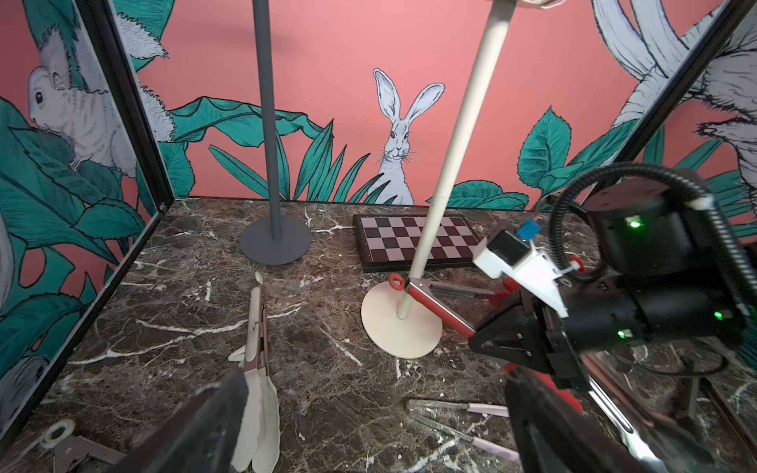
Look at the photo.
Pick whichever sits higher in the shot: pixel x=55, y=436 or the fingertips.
the fingertips
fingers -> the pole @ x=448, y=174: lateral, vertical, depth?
right: 8.5 cm, up: 0.6 cm and forward: 22.6 cm
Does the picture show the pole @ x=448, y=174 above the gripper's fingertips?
yes
